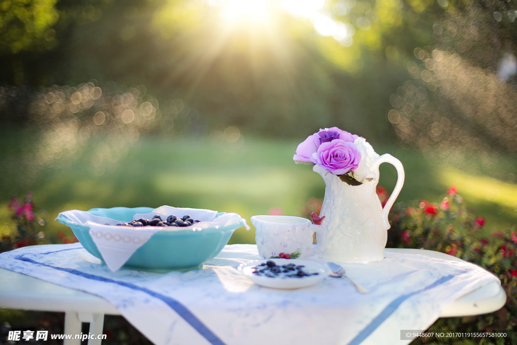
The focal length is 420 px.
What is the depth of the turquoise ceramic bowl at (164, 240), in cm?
84.0
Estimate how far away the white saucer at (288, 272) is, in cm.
75.0
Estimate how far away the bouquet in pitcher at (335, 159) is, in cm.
94.6
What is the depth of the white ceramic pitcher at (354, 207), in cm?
96.0
